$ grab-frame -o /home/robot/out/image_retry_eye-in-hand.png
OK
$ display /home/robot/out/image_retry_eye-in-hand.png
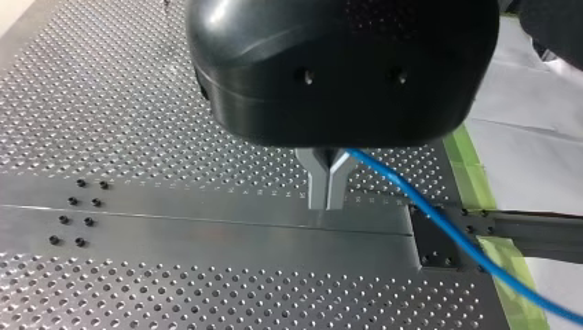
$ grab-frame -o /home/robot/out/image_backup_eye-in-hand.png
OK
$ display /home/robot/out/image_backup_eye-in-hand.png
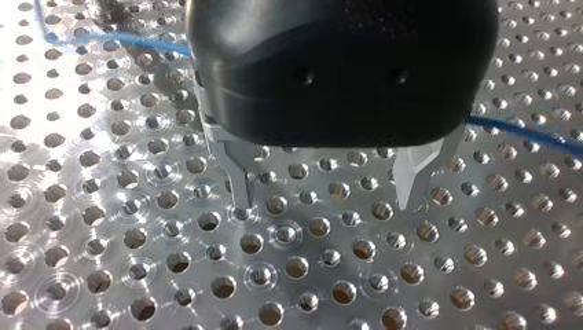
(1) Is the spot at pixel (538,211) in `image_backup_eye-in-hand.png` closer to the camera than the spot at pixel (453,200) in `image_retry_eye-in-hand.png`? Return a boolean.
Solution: True
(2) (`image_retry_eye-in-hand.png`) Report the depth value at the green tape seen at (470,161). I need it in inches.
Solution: 26.3 inches.
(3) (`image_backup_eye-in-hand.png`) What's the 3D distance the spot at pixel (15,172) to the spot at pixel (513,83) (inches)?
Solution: 9.6 inches.
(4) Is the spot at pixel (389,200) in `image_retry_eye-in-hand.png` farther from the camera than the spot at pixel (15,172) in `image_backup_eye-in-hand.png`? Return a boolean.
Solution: True
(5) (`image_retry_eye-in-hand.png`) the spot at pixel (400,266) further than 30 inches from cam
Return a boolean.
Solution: False
